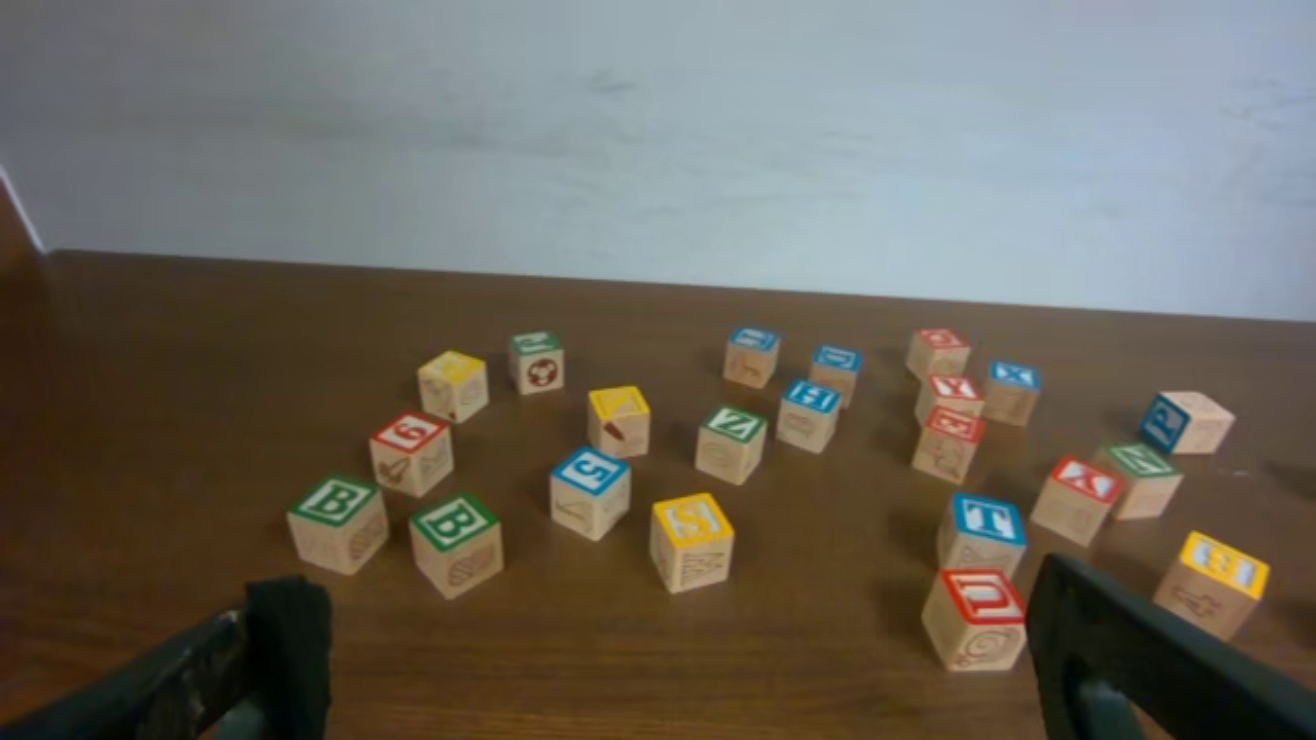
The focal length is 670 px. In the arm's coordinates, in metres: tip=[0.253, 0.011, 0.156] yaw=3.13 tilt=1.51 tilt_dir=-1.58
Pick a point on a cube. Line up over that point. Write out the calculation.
Cube: at (455, 527)
Going straight down, the gripper lands: below the picture
Error right in the picture ≈ -0.082 m
Error up in the picture ≈ 0.157 m
Picture right, in the arm's axes = (cos(yaw), sin(yaw)) = (cos(3.13), sin(3.13)) = (-1.000, 0.012)
Picture up, in the arm's axes = (-sin(yaw), cos(yaw)) = (-0.012, -1.000)
Move = error right × picture right + error up × picture up = -0.082 × (-1.000, 0.012) + 0.157 × (-0.012, -1.000) = (0.080, -0.158) m
Target = tip + move = (0.253, 0.011) + (0.080, -0.158) = (0.333, -0.147) m
Length of the move = √(0.080² + (-0.158)²) = 0.177 m
Lined up to begin with (within 0.02 m)? 0.177 ≥ 0.02, so no
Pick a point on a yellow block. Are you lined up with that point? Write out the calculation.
Yellow block: at (1208, 556)
Going straight down, the gripper lands: below the picture
Error right in the picture ≈ 0.266 m
Error up in the picture ≈ 0.161 m
Picture right, in the arm's axes = (cos(yaw), sin(yaw)) = (cos(3.13), sin(3.13)) = (-1.000, 0.012)
Picture up, in the arm's axes = (-sin(yaw), cos(yaw)) = (-0.012, -1.000)
Move = error right × picture right + error up × picture up = 0.266 × (-1.000, 0.012) + 0.161 × (-0.012, -1.000) = (-0.268, -0.158) m
Target = tip + move = (0.253, 0.011) + (-0.268, -0.158) = (-0.015, -0.147) m
Length of the move = √((-0.268)² + (-0.158)²) = 0.311 m
Lined up (within 0.02 m)? 0.311 ≥ 0.02, so no
